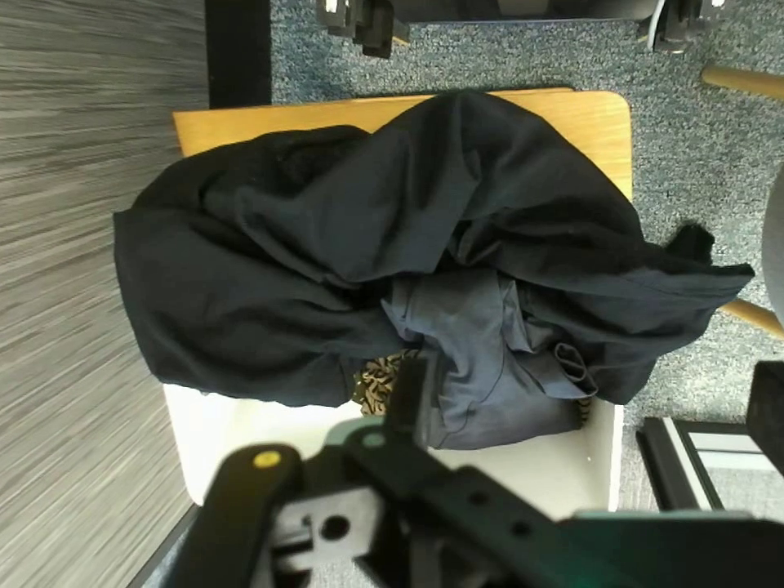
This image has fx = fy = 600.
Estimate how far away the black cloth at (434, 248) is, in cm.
39.3
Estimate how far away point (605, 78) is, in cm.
123.0
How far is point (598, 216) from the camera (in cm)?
41.2
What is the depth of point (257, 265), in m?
0.397
